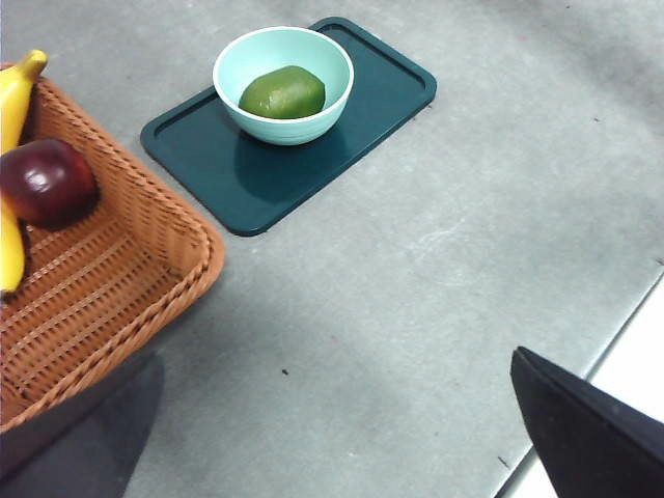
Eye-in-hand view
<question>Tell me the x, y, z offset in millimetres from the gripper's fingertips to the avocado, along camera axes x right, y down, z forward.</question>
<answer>(-46, -168, 292)</answer>
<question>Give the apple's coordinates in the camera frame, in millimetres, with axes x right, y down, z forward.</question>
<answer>(-210, -44, 343)</answer>
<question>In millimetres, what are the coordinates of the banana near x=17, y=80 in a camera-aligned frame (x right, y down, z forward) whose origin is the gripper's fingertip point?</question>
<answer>(-255, -163, 248)</answer>
